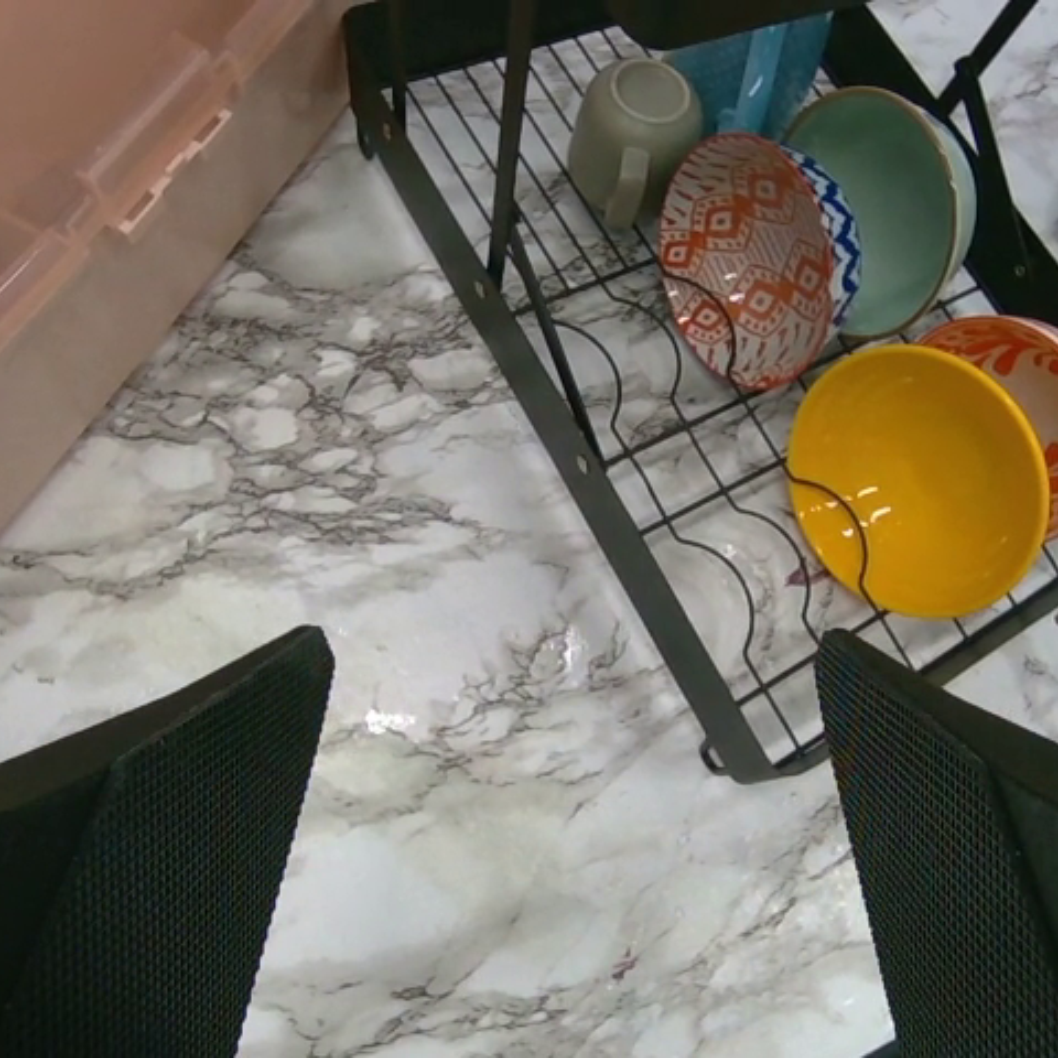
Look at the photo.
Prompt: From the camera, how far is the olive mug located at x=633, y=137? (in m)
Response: 0.412 m

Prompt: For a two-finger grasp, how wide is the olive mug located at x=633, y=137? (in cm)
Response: 5.6 cm

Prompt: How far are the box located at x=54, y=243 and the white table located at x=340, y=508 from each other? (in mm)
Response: 154 mm

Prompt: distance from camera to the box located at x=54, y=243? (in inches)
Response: 11.6 in

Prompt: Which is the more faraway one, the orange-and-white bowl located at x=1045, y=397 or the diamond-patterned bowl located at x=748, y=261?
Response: the diamond-patterned bowl

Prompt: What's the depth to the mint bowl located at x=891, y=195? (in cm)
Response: 41.2 cm

